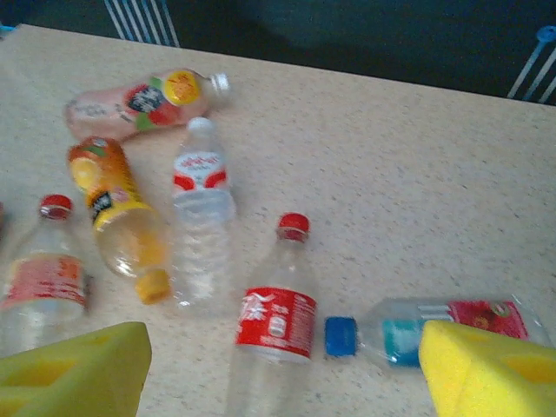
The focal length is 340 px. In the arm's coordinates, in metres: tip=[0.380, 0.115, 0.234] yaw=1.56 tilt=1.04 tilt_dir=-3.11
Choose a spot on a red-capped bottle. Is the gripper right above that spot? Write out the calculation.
Red-capped bottle: pixel (274, 317)
Going straight down, the gripper lands at: (301, 402)
Offset right in the picture: about -0.018 m
Offset up in the picture: about 0.053 m
Picture right, in the arm's axes = (cos(yaw), sin(yaw)) = (cos(1.56), sin(1.56)) = (0.011, 1.000)
Picture up, in the arm's axes = (-sin(yaw), cos(yaw)) = (-1.000, 0.011)
Move = offset right * picture right + offset up * picture up = -0.018 * (0.011, 1.000) + 0.053 * (-1.000, 0.011) = (-0.053, -0.017) m
Target = tip + move = (0.380, 0.115) + (-0.053, -0.017) = (0.327, 0.098) m
Length of the move = sqrt((-0.053)^2 + (-0.017)^2) = 0.056 m
Lined up (within 0.02 m)? 0.056 >= 0.02, so no
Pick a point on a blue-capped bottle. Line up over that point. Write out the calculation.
Blue-capped bottle: pixel (401, 339)
Going straight down, the gripper lands at: (301, 402)
Offset right in the picture: about 0.079 m
Offset up in the picture: about 0.039 m
Picture right, in the arm's axes = (cos(yaw), sin(yaw)) = (cos(1.56), sin(1.56)) = (0.011, 1.000)
Picture up, in the arm's axes = (-sin(yaw), cos(yaw)) = (-1.000, 0.011)
Move = offset right * picture right + offset up * picture up = 0.079 * (0.011, 1.000) + 0.039 * (-1.000, 0.011) = (-0.038, 0.079) m
Target = tip + move = (0.380, 0.115) + (-0.038, 0.079) = (0.342, 0.194) m
Length of the move = sqrt((-0.038)^2 + 0.079^2) = 0.088 m
Lined up already (within 0.02 m)? 0.088 >= 0.02, so no
